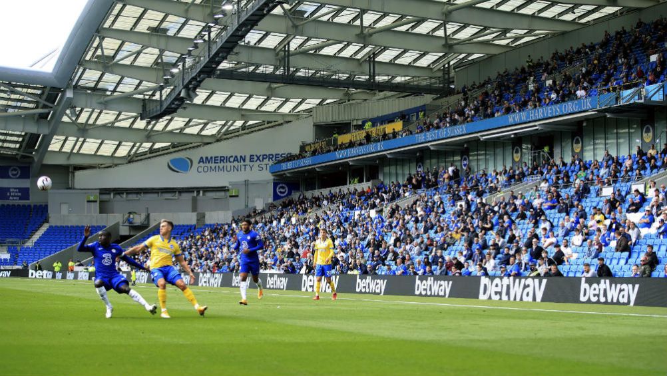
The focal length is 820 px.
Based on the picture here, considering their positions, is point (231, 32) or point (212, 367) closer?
point (212, 367)

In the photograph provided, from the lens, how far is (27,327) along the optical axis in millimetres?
12547

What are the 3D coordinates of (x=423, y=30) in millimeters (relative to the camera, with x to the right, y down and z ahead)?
(5396, -9467, 49688)

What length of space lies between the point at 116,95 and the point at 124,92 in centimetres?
418

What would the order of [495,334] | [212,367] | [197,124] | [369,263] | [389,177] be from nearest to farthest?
[212,367] → [495,334] → [369,263] → [389,177] → [197,124]

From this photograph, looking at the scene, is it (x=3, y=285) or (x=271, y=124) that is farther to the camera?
(x=271, y=124)

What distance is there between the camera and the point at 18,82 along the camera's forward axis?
49094mm

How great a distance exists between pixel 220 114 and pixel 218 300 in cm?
4401

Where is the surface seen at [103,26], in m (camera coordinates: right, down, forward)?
(-12.59, -8.82, 45.12)

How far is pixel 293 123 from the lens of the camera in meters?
71.8

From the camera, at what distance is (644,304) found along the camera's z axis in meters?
19.0

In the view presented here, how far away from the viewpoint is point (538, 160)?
145 ft

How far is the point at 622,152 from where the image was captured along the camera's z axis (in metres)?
39.4

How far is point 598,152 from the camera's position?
134 ft

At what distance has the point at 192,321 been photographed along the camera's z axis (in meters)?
13.7

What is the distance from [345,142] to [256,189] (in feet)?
44.0

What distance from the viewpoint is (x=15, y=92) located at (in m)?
50.0

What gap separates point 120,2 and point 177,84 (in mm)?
8644

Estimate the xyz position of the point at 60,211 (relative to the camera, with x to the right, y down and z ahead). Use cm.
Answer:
(-2604, 229, 7875)

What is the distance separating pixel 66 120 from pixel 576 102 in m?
43.0

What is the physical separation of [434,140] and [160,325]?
122 ft

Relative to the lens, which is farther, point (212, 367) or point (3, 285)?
point (3, 285)

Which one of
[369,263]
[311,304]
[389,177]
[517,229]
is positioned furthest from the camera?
[389,177]
